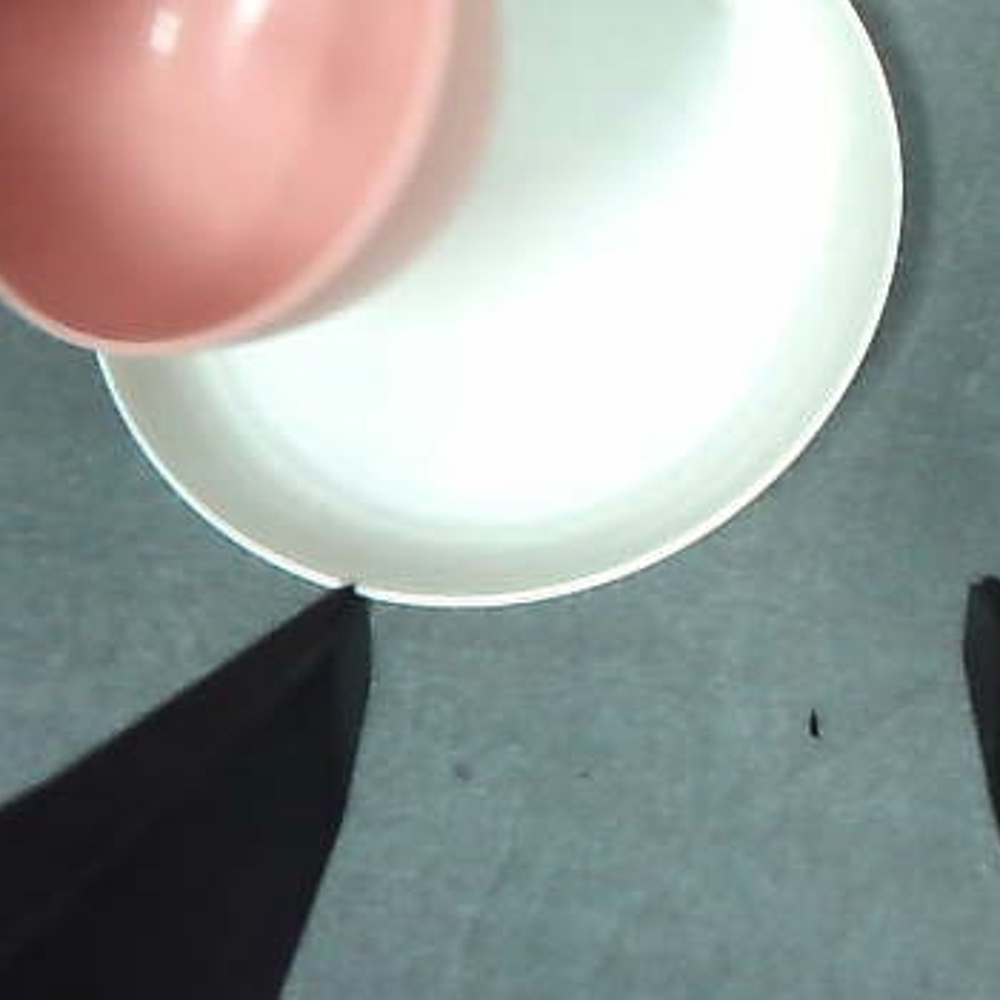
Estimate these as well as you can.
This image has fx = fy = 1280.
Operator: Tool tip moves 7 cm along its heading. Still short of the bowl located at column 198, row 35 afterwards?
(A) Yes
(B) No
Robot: (A)
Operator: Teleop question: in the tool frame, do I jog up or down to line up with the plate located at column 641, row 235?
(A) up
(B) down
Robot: (B)
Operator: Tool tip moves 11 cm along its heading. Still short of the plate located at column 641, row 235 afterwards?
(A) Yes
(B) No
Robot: (A)
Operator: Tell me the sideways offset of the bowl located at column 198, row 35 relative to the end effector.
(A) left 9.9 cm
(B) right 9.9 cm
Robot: (A)
